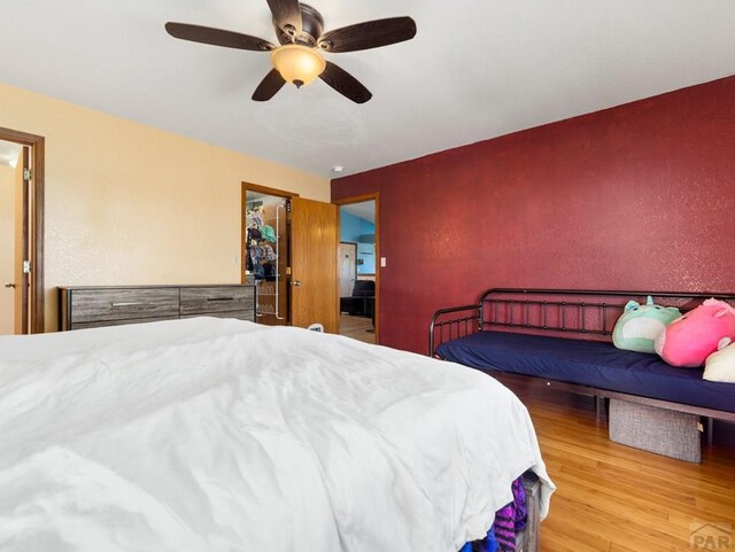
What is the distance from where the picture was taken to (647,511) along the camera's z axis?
149 centimetres

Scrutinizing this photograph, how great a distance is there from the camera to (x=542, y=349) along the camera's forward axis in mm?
2416

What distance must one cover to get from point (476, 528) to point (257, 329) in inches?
43.2

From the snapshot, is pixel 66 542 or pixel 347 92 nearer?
pixel 66 542

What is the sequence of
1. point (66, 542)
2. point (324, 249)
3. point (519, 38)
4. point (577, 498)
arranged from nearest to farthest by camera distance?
point (66, 542), point (577, 498), point (519, 38), point (324, 249)

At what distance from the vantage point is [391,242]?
4172mm

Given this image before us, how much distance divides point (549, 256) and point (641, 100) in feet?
4.28

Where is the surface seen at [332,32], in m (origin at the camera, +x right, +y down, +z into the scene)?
(-0.16, -1.12, 1.61)

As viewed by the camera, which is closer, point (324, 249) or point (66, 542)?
point (66, 542)

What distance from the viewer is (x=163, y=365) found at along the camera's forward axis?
3.36 feet

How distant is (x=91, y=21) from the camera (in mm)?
1809

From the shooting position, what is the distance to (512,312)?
3.24 metres

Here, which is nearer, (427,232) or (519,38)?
(519,38)

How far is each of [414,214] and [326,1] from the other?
8.11 ft

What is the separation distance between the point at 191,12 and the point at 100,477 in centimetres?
212

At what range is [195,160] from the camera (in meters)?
3.38

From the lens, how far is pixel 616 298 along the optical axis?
2.72 metres

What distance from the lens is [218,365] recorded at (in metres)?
1.07

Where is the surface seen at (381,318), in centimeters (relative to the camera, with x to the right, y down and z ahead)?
(17, 51, 424)

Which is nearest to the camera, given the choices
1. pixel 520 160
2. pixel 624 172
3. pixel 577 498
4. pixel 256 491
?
pixel 256 491

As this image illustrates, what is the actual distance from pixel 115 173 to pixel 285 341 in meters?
2.54

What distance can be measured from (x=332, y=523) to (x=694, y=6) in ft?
8.59

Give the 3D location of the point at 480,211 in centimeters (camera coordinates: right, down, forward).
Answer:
(111, -63, 346)
